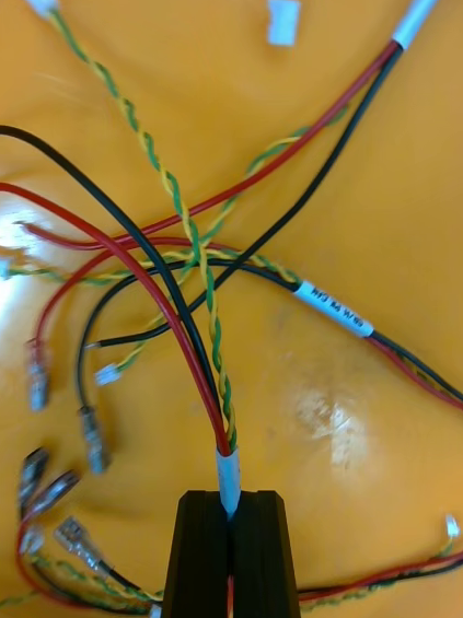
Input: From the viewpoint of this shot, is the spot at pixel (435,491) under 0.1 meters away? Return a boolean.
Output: False
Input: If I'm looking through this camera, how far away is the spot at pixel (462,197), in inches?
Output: 4.2 inches
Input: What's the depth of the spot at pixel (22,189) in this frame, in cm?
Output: 10.2 centimeters
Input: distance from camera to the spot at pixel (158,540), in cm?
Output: 15.2 centimeters
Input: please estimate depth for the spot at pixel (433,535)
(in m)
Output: 0.157 meters
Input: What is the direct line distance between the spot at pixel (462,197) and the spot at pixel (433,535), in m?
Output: 0.122 meters
